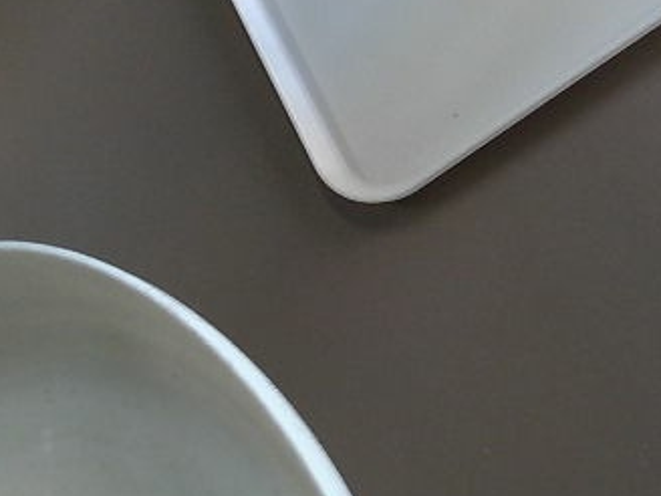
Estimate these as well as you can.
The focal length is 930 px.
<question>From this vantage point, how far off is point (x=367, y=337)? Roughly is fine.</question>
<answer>Approximately 40 centimetres.</answer>
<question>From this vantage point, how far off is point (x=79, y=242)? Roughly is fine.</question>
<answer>Approximately 48 centimetres.</answer>
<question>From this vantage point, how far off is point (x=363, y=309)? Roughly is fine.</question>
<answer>Approximately 40 centimetres.</answer>
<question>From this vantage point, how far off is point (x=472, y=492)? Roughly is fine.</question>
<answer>Approximately 37 centimetres.</answer>
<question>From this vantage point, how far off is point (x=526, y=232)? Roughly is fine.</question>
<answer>Approximately 37 centimetres.</answer>
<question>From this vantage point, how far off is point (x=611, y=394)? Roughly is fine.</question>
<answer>Approximately 35 centimetres.</answer>
